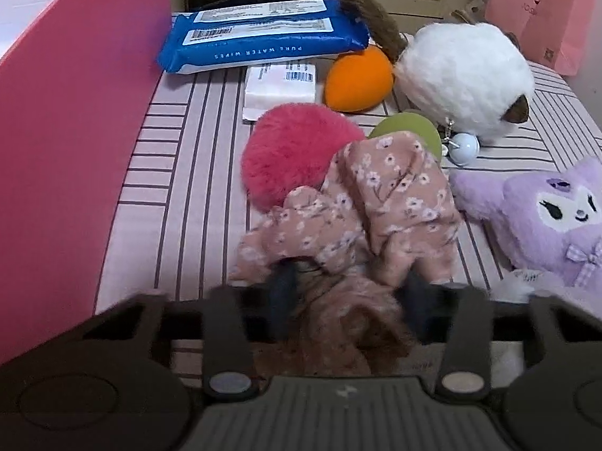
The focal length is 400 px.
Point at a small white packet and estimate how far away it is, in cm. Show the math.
Pixel: (290, 81)
Opposite edges: (244, 94), (315, 86)
Size in pixels = √((315 − 244)² + (94 − 86)²) = 71 px
Real size ≈ 4.0 cm
Distance = focal length × real size ÷ size in pixels = 400 × 4.0 ÷ 71 = 22.5 cm
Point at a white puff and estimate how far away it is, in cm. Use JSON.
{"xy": [465, 74], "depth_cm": 20.3}
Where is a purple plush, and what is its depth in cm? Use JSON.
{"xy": [550, 222], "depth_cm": 17.2}
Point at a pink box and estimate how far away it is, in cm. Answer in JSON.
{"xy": [42, 18], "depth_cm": 8.2}
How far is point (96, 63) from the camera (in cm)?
12.8
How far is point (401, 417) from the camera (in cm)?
4.8
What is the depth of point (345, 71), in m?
0.225
